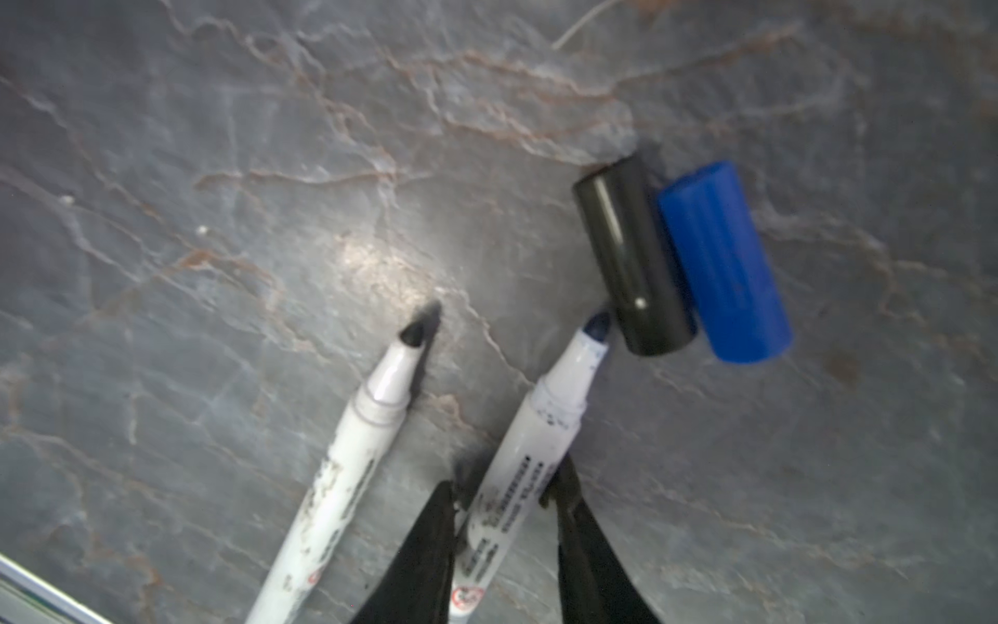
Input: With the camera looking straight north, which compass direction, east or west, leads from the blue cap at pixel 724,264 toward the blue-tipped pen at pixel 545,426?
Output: West
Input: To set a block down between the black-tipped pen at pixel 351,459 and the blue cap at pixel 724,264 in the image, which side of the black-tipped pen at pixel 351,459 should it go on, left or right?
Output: Right
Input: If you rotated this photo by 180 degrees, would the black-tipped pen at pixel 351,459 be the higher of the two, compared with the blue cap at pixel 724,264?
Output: Yes
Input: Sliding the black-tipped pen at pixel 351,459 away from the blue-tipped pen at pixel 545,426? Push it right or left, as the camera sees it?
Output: Left
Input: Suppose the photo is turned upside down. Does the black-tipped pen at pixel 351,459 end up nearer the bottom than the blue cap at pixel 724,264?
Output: No
